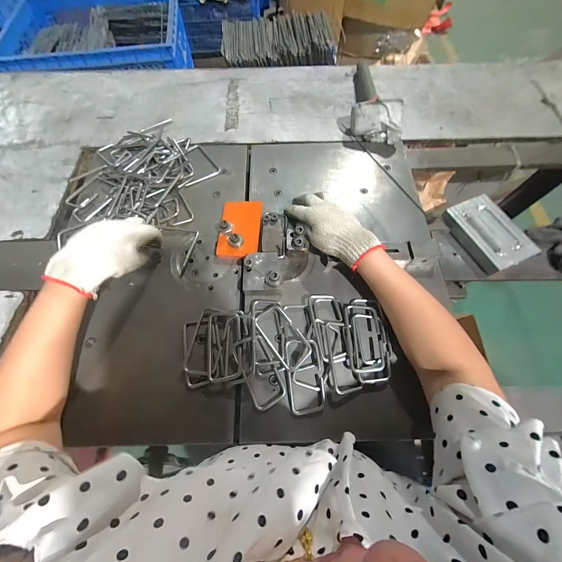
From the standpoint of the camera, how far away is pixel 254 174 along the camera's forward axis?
54.5 centimetres

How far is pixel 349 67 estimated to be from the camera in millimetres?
726

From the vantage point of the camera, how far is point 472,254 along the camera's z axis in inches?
17.97

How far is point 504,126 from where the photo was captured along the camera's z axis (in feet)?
2.102

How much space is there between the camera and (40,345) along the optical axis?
306mm

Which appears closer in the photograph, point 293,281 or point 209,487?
point 209,487

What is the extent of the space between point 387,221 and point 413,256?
0.096m

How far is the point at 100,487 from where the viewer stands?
8.00 inches

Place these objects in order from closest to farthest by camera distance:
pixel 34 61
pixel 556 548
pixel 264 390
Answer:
pixel 556 548 < pixel 264 390 < pixel 34 61

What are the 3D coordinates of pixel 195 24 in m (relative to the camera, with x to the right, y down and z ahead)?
(-0.641, -1.924, 1.856)

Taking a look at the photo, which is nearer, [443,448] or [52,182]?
[443,448]

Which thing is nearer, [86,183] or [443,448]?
[443,448]

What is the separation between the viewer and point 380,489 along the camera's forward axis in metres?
0.265

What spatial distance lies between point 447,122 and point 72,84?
1006 millimetres

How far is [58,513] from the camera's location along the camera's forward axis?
7.67 inches

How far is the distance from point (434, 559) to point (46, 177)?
0.857 meters

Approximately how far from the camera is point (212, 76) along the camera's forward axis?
27.32 inches

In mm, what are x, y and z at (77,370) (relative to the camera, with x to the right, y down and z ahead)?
(-319, 141, 388)

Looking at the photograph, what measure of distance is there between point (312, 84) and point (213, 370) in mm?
765

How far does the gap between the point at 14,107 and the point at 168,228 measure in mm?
612

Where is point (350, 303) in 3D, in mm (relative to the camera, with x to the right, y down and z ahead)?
(119, 38, 422)

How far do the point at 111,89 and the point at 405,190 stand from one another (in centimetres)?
80.1

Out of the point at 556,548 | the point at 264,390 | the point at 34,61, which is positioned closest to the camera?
the point at 556,548
